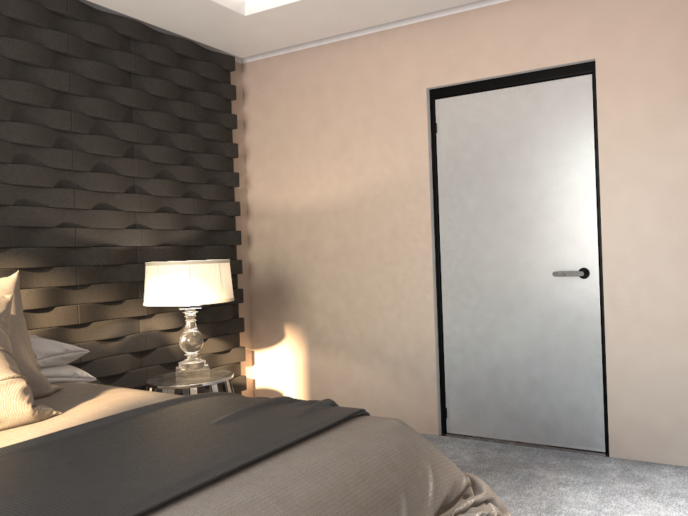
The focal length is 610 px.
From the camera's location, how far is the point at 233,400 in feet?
7.11

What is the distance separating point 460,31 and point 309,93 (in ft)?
3.72

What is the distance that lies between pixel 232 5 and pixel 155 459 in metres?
2.73

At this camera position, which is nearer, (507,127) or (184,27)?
(507,127)

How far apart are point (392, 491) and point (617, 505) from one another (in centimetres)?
140

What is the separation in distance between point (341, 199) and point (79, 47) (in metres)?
1.67

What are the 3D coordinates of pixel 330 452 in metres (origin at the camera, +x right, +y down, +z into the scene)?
(-0.04, 0.53, 1.70)

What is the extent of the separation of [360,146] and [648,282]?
1923mm

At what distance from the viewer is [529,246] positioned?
3365mm

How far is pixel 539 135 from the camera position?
331cm

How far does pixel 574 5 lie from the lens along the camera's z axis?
313cm

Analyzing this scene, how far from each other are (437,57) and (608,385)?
2.10m

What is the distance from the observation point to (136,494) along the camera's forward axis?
4.47 feet

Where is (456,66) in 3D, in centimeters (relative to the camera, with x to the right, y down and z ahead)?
(66, -112, 354)

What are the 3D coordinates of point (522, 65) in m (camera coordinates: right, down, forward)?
(0.99, -1.07, 3.31)

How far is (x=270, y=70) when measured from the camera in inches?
171

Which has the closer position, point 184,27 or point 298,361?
point 184,27

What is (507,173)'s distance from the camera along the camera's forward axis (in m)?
3.43

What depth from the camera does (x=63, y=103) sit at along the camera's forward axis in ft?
11.0

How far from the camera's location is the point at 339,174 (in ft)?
13.2

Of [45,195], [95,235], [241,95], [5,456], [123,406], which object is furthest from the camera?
[241,95]

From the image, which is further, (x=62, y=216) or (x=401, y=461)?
(x=62, y=216)

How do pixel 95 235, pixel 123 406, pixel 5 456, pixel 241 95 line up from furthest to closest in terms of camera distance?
pixel 241 95, pixel 95 235, pixel 123 406, pixel 5 456
